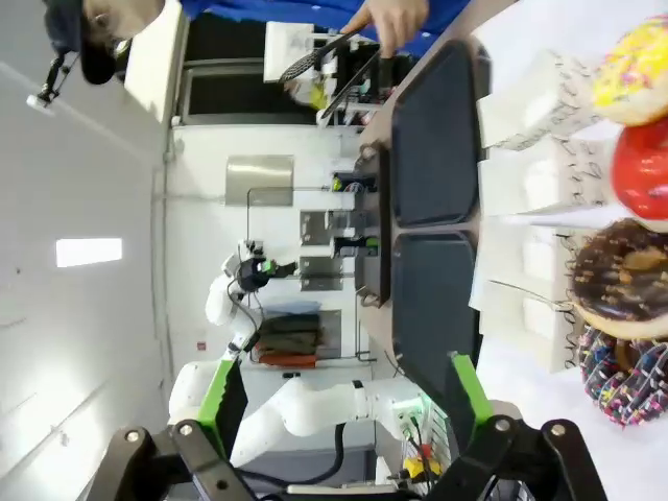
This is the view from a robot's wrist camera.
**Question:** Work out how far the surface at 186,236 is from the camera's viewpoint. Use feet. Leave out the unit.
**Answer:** 14.3

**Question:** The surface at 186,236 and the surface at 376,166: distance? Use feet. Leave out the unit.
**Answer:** 12.9

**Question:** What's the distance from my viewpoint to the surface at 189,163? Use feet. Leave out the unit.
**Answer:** 14.2

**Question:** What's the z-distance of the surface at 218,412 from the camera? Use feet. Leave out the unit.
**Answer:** 0.3

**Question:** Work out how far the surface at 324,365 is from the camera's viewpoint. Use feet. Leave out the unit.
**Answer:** 14.8

